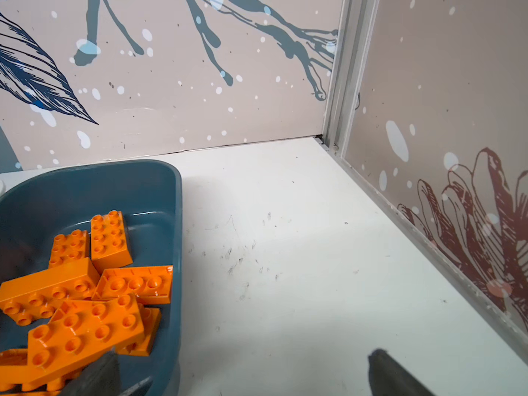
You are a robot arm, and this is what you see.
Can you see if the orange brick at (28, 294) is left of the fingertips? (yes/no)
Yes

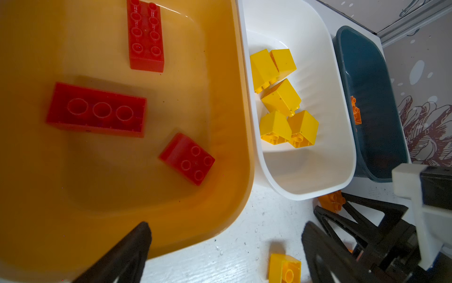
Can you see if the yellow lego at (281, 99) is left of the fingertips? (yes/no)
No

